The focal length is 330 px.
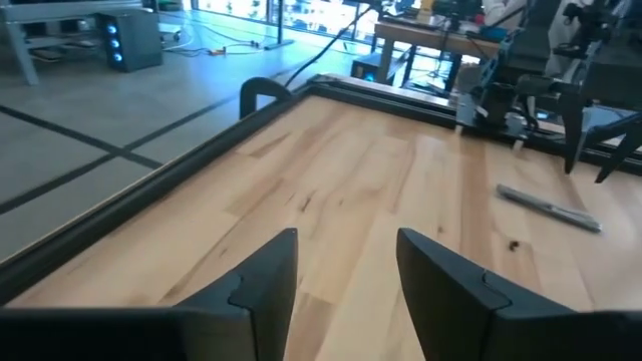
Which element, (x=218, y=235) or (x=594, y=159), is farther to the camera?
(x=594, y=159)

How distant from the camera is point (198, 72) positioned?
3.358 metres

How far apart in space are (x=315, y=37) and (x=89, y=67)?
2.817 metres

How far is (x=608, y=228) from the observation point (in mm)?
414

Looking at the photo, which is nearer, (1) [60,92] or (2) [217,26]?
(1) [60,92]

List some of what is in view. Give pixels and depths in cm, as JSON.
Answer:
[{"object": "stick", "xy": [551, 207], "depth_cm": 43.0}]

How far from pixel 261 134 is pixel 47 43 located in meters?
3.723

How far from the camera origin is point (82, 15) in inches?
113.54

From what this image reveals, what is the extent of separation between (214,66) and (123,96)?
114.8 cm

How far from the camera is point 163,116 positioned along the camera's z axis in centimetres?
244.7

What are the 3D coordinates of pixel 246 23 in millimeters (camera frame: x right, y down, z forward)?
(-1180, -2459, 4962)

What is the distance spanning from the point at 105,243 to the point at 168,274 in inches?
2.95

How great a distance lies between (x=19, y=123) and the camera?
2.130 metres

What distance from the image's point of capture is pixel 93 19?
10.820ft

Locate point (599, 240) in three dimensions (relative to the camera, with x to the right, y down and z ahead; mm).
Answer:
(336, 69, 390)

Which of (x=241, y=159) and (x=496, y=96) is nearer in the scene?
(x=241, y=159)

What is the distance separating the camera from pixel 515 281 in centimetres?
32.1

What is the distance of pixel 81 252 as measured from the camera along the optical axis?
28.9cm
